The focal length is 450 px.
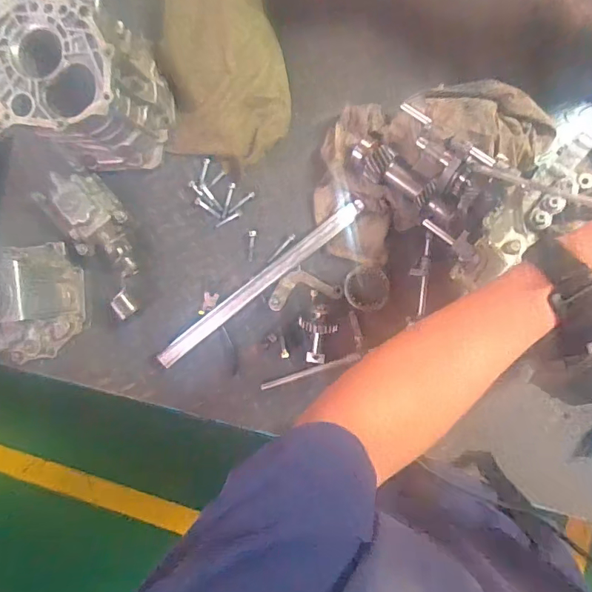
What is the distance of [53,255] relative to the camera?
694 millimetres

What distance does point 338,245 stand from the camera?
2.255 ft

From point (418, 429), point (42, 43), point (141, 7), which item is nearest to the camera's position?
point (418, 429)

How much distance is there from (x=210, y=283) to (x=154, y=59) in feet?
1.134

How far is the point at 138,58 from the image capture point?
2.114 ft

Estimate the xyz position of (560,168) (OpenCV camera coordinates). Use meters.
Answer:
(0.275, -0.133, 0.467)

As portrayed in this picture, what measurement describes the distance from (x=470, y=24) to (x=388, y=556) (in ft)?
2.372

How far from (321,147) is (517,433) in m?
0.524

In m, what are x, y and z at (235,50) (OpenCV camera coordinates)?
(-0.085, -0.344, 0.621)

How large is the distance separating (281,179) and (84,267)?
0.341m

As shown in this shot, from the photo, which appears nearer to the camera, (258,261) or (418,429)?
(418,429)

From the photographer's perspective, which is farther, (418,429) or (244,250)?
(244,250)

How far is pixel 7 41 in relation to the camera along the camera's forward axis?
538 mm

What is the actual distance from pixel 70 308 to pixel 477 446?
0.668 metres

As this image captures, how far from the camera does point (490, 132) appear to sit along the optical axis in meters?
0.589

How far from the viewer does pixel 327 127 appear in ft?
2.217

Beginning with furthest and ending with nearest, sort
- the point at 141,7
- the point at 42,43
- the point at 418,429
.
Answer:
the point at 141,7 → the point at 42,43 → the point at 418,429

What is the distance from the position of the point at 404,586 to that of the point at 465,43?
0.717m

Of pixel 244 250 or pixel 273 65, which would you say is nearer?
pixel 273 65

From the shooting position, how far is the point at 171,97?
26.55 inches

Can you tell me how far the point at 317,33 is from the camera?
67.6 cm

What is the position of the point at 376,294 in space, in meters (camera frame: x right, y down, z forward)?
(0.122, -0.003, 0.692)

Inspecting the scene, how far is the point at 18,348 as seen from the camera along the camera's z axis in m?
0.702
